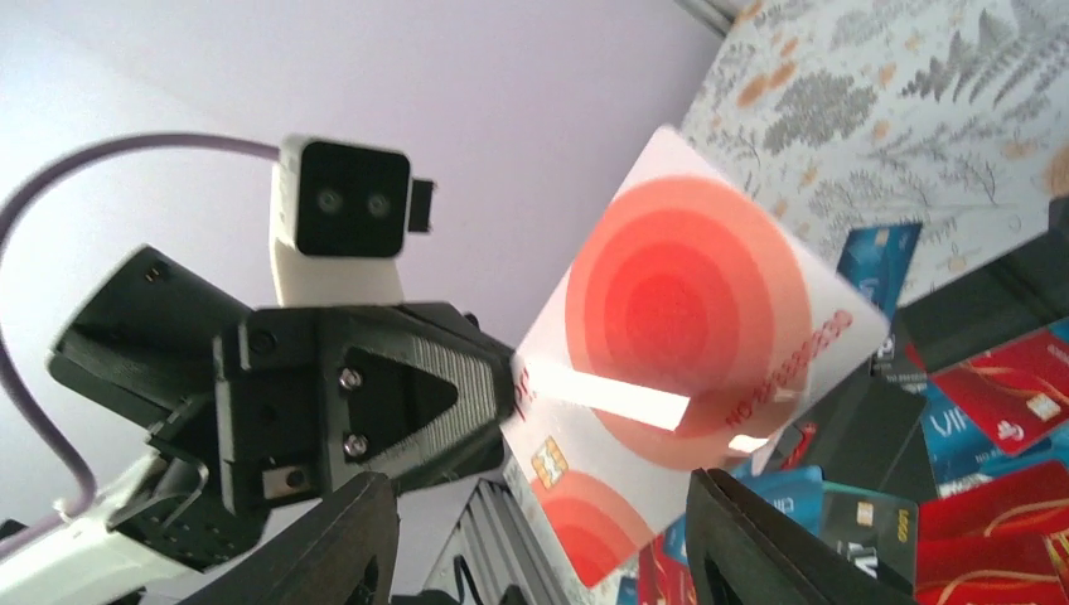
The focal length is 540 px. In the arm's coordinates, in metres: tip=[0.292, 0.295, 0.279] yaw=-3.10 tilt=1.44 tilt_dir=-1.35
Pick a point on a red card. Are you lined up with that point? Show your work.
Red card: pixel (1019, 504)
Going straight down, the gripper lands at: (647, 538)
Offset right in the picture: about 0.006 m
Offset up in the picture: about 0.090 m
Picture right, in the arm's axes = (cos(yaw), sin(yaw)) = (cos(-3.10), sin(-3.10)) = (-0.999, -0.042)
Picture up, in the arm's axes = (-sin(yaw), cos(yaw)) = (0.042, -0.999)
Move = offset right * picture right + offset up * picture up = 0.006 * (-0.999, -0.042) + 0.090 * (0.042, -0.999) = (-0.002, -0.090) m
Goal = tip + move = (0.292, 0.295) + (-0.002, -0.090) = (0.290, 0.205) m
Length of the move = sqrt((-0.002)^2 + (-0.090)^2) = 0.090 m
Lined up (within 0.02 m)? 0.090 >= 0.02, so no
